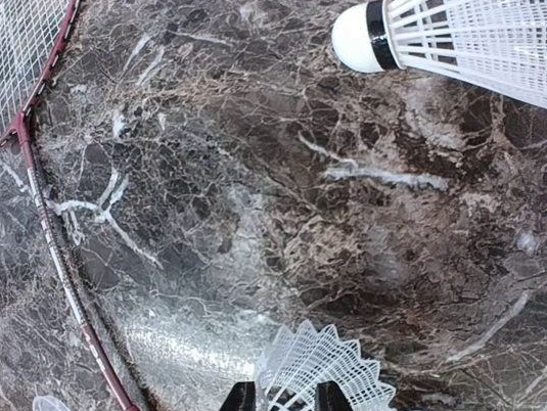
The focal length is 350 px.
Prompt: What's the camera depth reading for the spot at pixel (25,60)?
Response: around 20.5 cm

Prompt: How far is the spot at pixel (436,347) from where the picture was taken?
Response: around 12.0 cm

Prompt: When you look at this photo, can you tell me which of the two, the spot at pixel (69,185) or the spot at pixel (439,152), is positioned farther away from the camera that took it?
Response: the spot at pixel (69,185)

